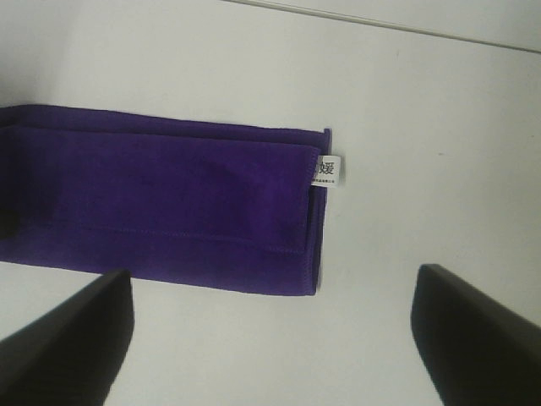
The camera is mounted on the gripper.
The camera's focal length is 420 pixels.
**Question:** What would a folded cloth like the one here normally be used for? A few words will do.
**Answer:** Wiping or drying things

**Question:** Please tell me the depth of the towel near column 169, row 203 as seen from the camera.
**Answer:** 32.6 centimeters.

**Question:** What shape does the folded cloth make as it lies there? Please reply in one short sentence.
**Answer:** The folded cloth makes a rectangle.

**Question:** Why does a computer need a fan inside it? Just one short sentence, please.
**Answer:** A fan moves air through the computer to keep its parts from overheating.

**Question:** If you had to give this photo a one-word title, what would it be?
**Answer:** Folded

